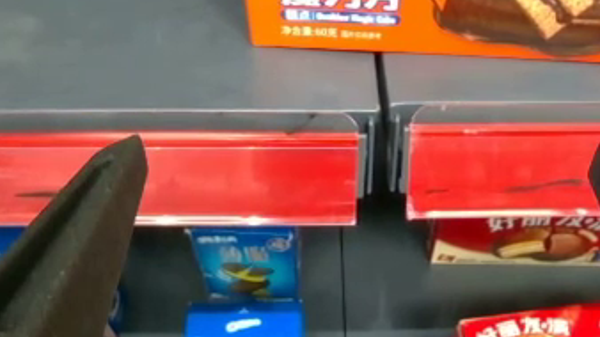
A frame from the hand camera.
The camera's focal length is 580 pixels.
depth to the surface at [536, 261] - 23.4 in
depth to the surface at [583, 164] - 8.9 in
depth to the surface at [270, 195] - 9.5 in
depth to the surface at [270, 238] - 19.4 in
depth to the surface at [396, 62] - 9.7 in
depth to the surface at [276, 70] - 9.8 in
